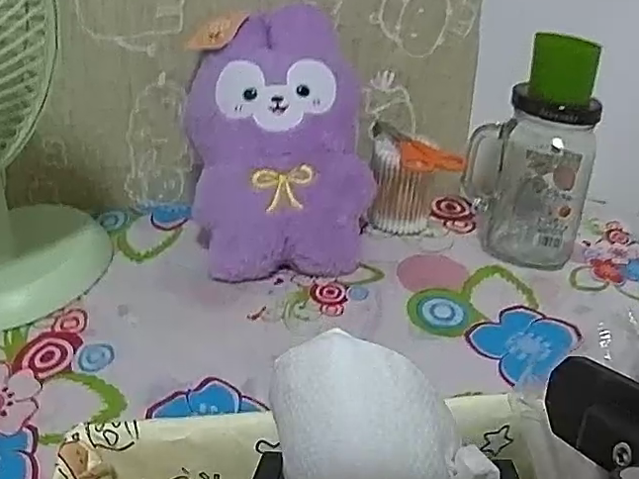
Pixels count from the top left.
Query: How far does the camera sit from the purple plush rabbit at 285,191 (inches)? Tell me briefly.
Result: Its depth is about 16.7 in.
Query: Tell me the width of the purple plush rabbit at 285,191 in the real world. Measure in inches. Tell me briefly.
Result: roughly 4.8 in
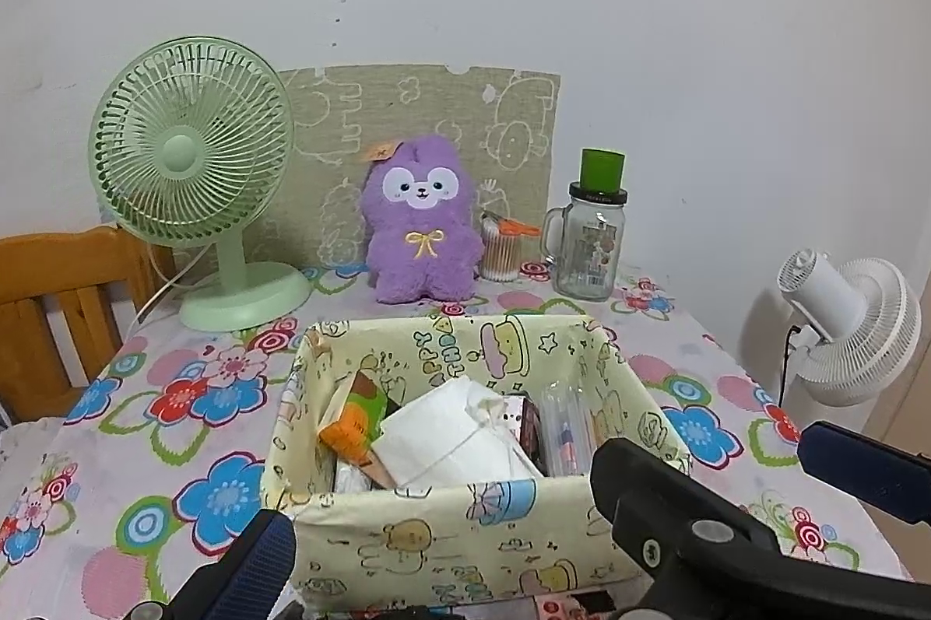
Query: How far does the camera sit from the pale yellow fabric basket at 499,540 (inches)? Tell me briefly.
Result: Its depth is about 8.1 in.
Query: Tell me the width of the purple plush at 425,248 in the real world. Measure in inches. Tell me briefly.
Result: roughly 4.9 in
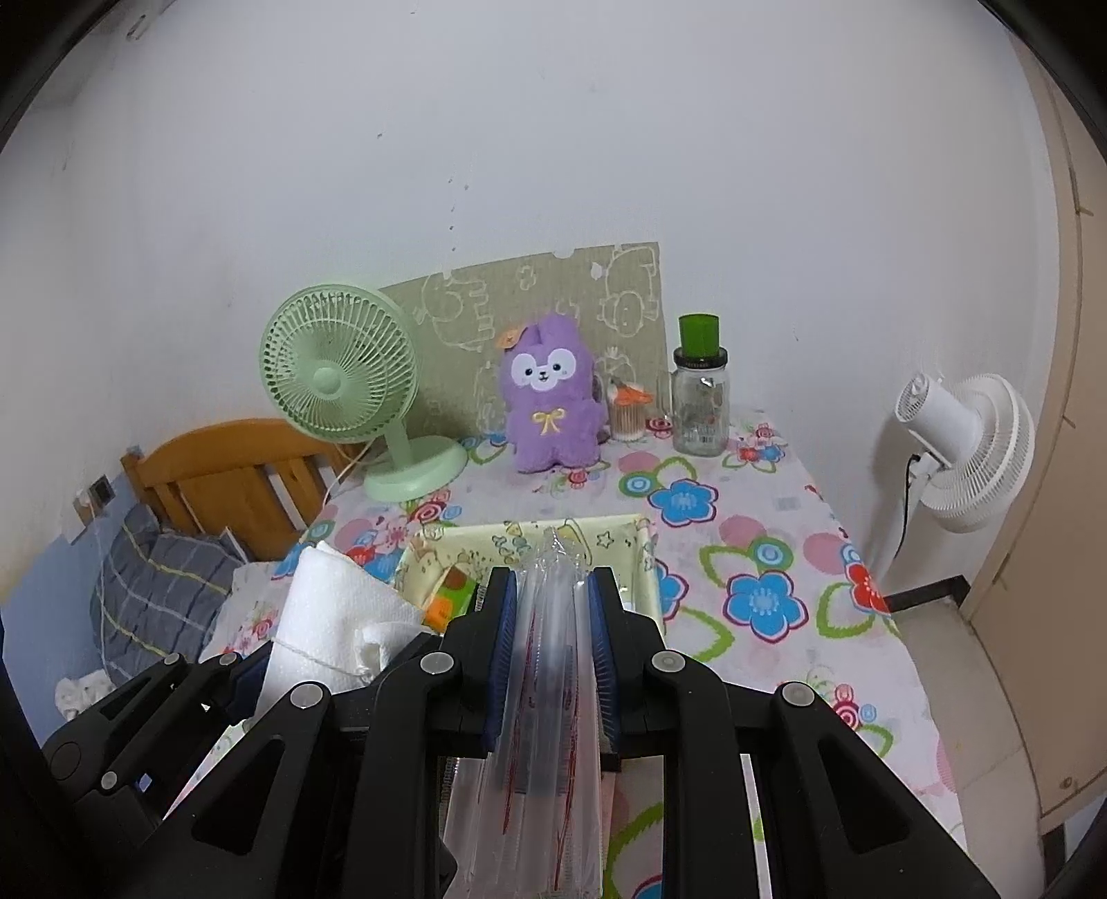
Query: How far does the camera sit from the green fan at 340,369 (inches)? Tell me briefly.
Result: Its depth is about 17.4 in.
